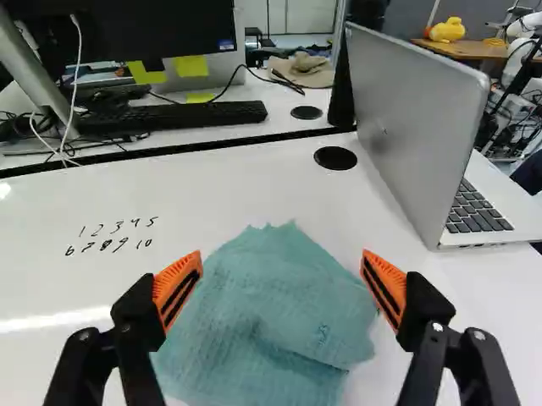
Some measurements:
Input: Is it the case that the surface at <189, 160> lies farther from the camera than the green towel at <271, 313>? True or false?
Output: True.
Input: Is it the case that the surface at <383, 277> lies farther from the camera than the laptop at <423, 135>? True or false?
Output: False.
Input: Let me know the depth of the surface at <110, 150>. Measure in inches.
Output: The camera is 16.9 in from the surface at <110, 150>.
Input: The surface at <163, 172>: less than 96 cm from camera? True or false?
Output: True.
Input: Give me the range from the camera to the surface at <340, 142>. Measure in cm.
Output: Around 46.1 cm.
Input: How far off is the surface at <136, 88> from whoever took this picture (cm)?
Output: Somewhere near 65.3 cm.
